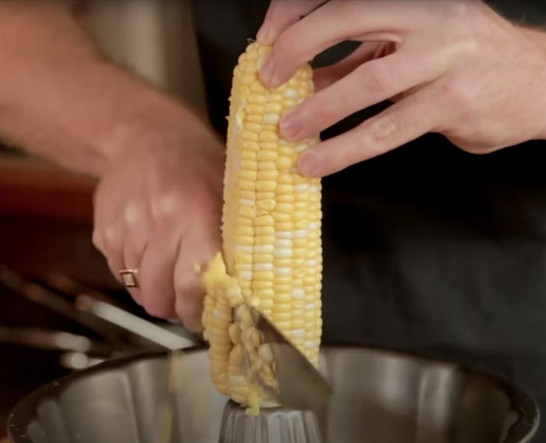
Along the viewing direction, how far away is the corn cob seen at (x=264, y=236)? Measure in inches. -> 27.1 inches.
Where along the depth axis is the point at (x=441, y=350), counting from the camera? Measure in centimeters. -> 87.4 centimeters or so.
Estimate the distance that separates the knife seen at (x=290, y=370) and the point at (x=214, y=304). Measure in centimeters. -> About 6.2 centimeters, straight-line.
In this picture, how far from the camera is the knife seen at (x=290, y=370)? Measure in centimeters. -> I'd say 65.4 centimeters.
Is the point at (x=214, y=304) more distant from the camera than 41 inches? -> No.
